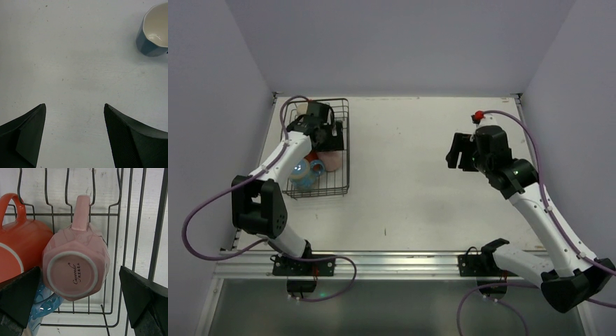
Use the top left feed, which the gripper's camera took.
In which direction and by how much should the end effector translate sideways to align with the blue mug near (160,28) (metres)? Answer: Estimate: 0.179 meters to the right.
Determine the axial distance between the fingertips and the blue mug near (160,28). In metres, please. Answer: 0.194 meters forward.
